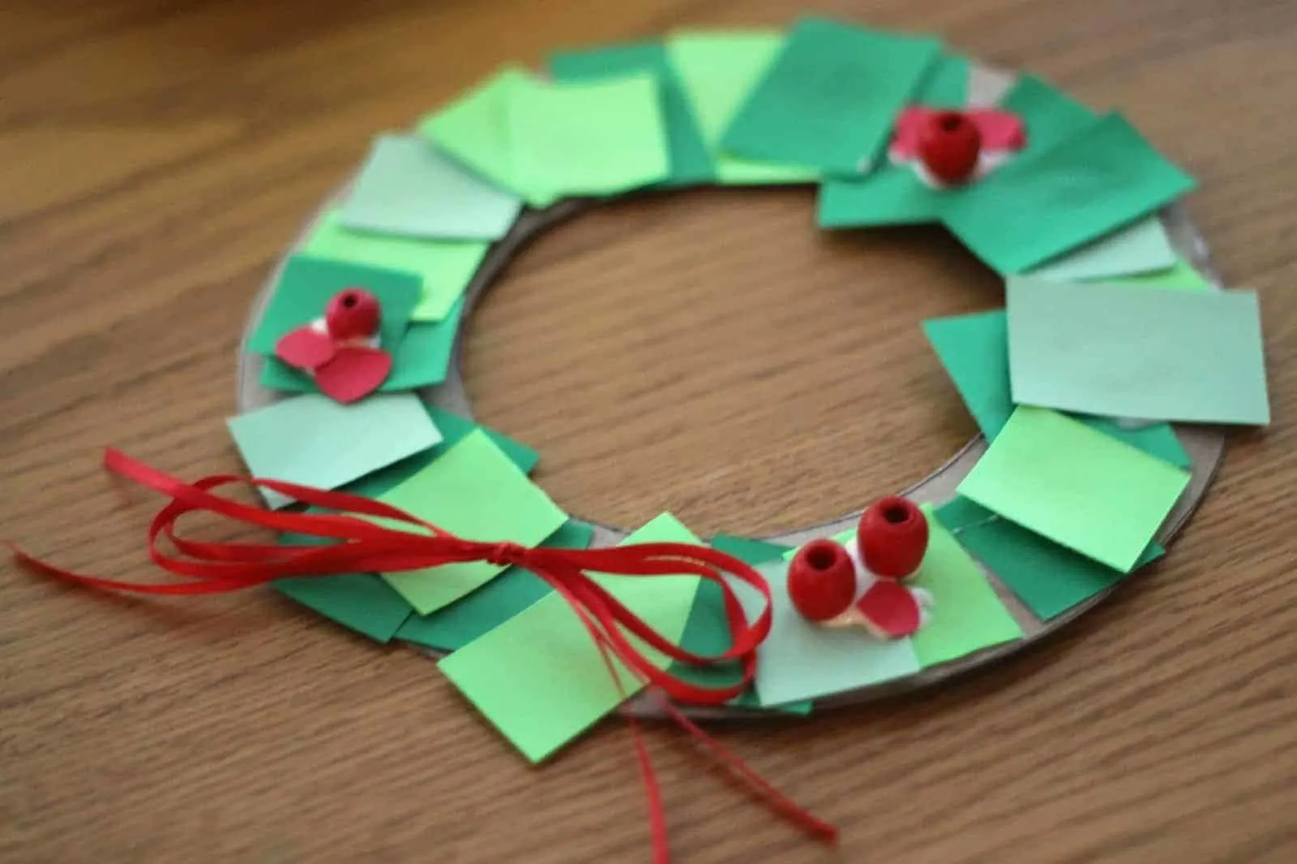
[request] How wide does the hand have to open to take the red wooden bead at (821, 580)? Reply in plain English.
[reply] A grasp on the red wooden bead at (821, 580) requires a jaw opening of about 1.5 centimeters.
